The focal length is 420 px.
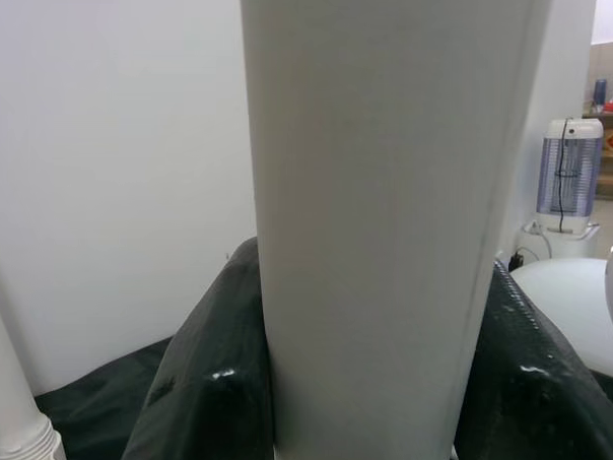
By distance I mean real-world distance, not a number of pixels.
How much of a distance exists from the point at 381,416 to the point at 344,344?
0.043 ft

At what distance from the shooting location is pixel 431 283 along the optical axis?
53mm

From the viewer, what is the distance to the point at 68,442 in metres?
0.459

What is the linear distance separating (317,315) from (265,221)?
0.58 inches

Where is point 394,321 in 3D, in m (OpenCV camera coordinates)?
(0.011, 0.012, 0.054)

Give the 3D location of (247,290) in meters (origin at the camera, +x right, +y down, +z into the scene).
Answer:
(-0.010, 0.010, 0.066)

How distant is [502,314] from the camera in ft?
0.197

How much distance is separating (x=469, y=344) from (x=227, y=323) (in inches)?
1.37

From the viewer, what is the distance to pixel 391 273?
0.172 feet

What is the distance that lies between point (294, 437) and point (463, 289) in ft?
0.118

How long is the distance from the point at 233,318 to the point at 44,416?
0.562 metres

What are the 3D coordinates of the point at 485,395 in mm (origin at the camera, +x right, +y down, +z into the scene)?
(25, 23, 58)

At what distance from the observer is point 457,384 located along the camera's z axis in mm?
60

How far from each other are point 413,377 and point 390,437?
0.011 meters

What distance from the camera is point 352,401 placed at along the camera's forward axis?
59 millimetres

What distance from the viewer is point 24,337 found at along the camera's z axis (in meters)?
0.511

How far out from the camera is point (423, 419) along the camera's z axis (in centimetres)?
6.0

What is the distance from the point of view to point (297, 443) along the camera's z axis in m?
0.066
